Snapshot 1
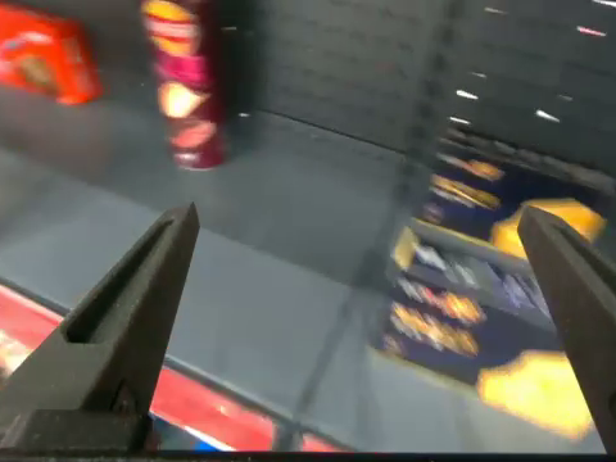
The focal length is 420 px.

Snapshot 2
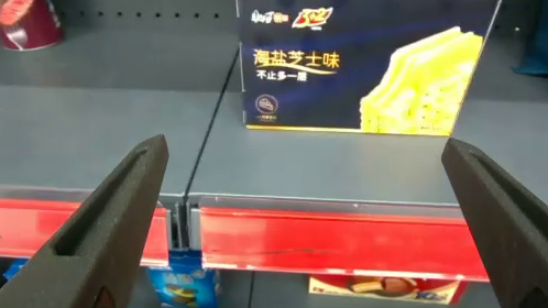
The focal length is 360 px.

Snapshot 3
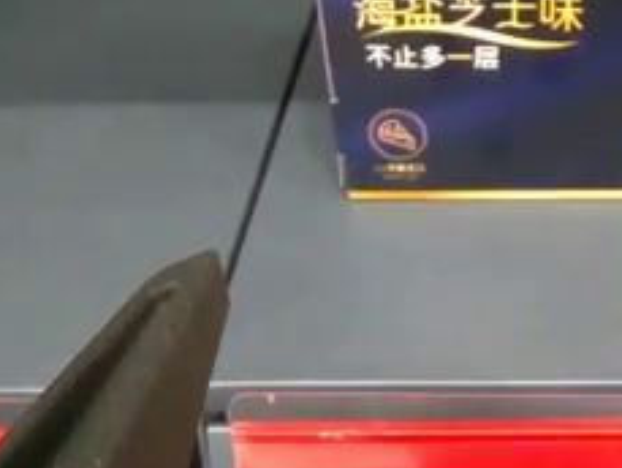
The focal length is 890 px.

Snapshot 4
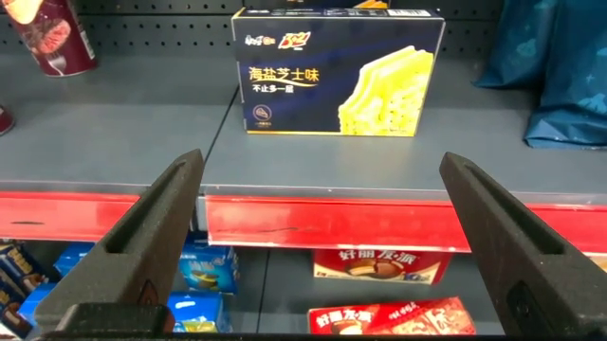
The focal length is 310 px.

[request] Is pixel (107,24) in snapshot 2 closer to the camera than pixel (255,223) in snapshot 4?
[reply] No
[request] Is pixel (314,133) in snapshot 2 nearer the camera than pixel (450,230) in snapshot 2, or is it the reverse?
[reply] pixel (450,230) in snapshot 2
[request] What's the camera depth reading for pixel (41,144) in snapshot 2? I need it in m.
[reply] 0.281
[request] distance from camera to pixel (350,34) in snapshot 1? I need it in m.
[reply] 0.405
